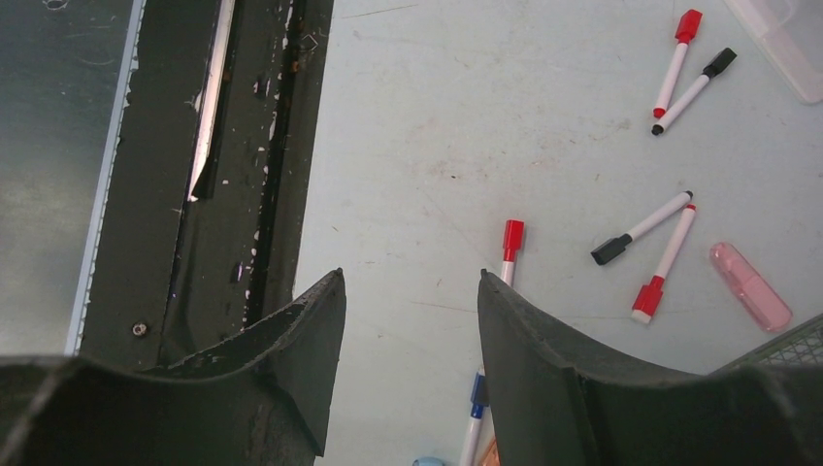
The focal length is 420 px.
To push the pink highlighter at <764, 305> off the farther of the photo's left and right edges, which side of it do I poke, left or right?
Right.
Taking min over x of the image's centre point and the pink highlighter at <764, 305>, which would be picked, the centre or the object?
The centre.
